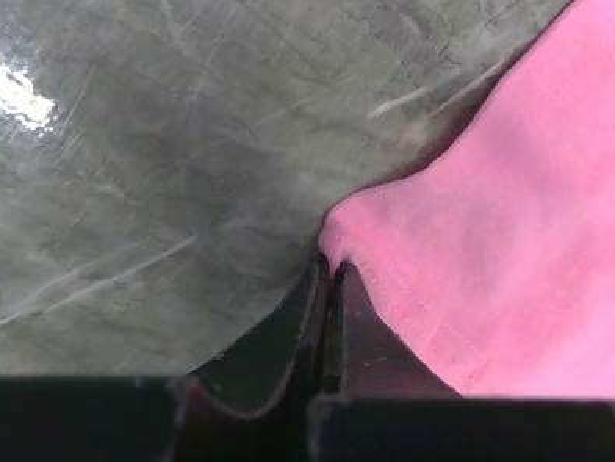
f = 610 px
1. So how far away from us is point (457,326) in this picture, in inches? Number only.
6.6
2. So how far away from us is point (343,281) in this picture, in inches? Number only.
5.1
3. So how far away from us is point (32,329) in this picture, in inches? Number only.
5.6
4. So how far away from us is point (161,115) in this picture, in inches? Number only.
5.1
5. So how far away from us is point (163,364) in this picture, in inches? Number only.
6.1
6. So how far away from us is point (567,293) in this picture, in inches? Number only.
6.8
